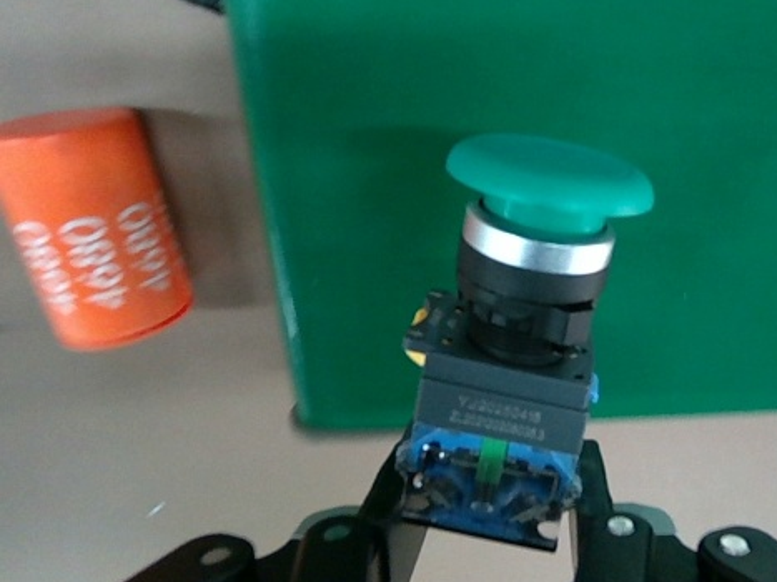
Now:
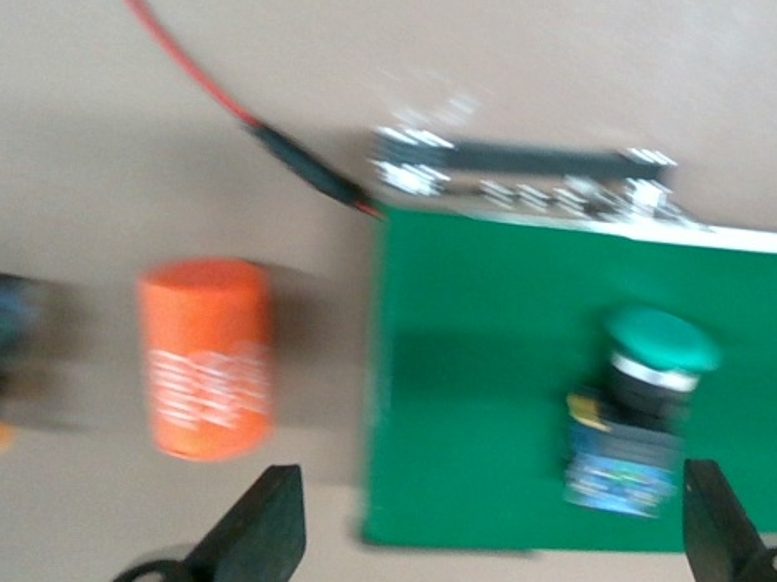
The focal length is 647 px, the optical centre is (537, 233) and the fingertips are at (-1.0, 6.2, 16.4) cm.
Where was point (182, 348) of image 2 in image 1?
[47, 219]
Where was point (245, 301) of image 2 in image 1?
[116, 154]
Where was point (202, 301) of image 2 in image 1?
[60, 159]
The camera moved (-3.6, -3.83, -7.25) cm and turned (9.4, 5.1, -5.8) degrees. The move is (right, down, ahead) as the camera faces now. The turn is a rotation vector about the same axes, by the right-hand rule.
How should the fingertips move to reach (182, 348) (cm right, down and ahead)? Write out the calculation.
In image 1: (47, 219)
Lens distortion: small
Without the rotation = (47, 219) rotated by (-9.4, -5.1, 5.8) degrees = (-54, 272)
Parallax in x = -54 − 182 = -236 px
Pixels from centre = -54 − 537 = -591 px
Depth = (focal length × move right − pixels from centre × move ahead) ÷ parallax = (647 × (-3.6) − (-591) × (-7.25)) ÷ (-236) = (-2329.2 − 4284.75) ÷ (-236) = -6613.95 ÷ (-236) = 28.0 cm
Right of the camera = (x − centre x) × depth ÷ focal length = (182 − 537) × 28.0 ÷ 647 = -15.4 cm
Down from the camera = (y − centre y) × depth ÷ focal length = (348 − 233) × 28.0 ÷ 647 = 5.0 cm
From the fingertips = (right, down, depth) − fingertips = (-15.4, 5.0, 28.0) − (-1.0, 6.2, 16.4) = (-14.4, -1.2, 11.6) cm
Is that point where the fingertips would close? no
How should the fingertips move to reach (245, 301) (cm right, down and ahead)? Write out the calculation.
In image 1: (116, 154)
Lens distortion: small
Without the rotation = (116, 154) rotated by (-9.4, -5.1, 5.8) degrees = (40, 211)
Parallax in x = 40 − 245 = -205 px
Pixels from centre = 40 − 537 = -497 px
Depth = (focal length × move right − pixels from centre × move ahead) ÷ parallax = (647 × (-3.6) − (-497) × (-7.25)) ÷ (-205) = (-2329.2 − 3603.25) ÷ (-205) = -5932.45 ÷ (-205) = 28.9 cm
Right of the camera ≈ -13.2 cm
Down from the camera ≈ 3.1 cm
From the fingertips = (right, down, depth) − fingertips = (-13.2, 3.1, 28.9) − (-1.0, 6.2, 16.4) = (-12.2, -3.1, 12.5) cm
Is that point where the fingertips would close? no
